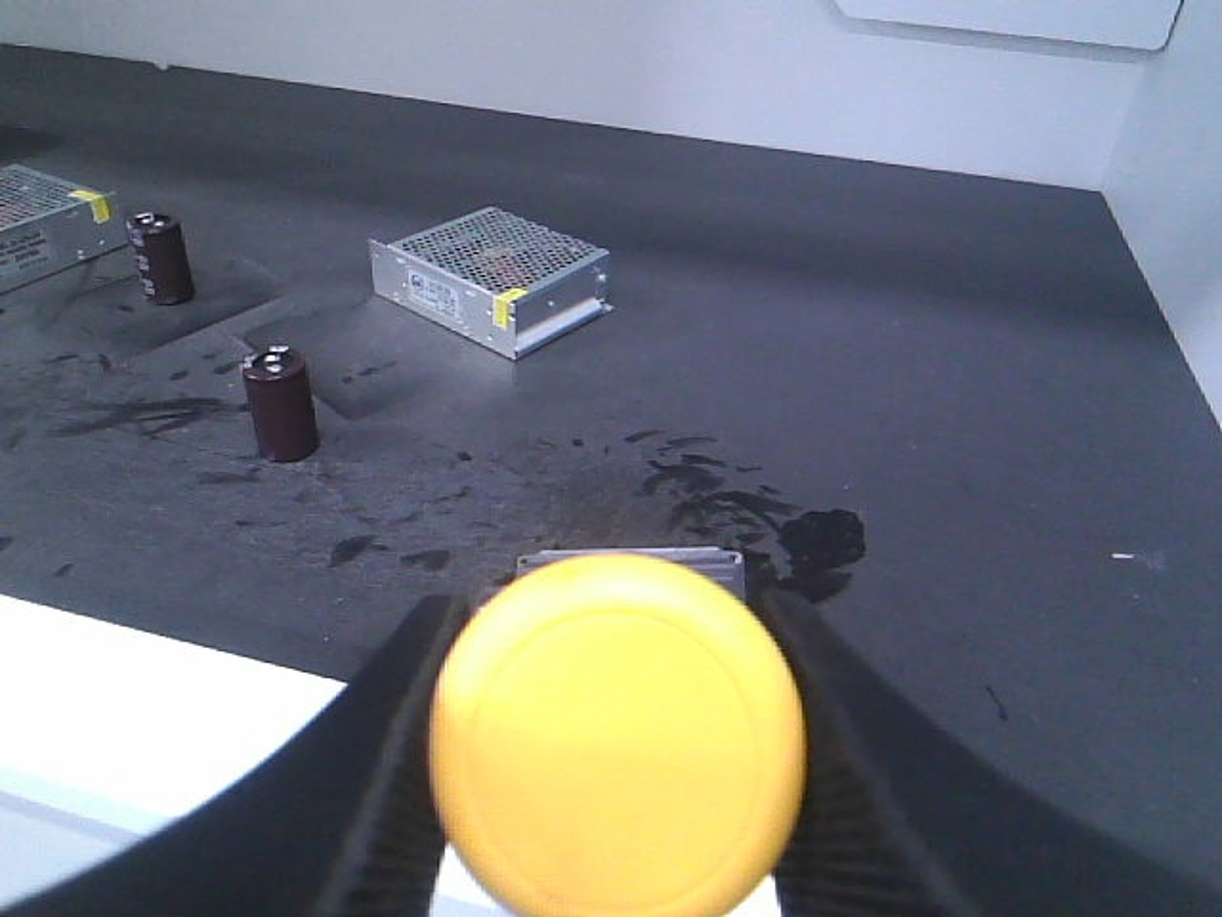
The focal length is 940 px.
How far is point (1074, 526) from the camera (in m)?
0.470
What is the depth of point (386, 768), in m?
0.079
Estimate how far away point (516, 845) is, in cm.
9.1
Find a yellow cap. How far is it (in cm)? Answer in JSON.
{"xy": [617, 736], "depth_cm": 9.1}
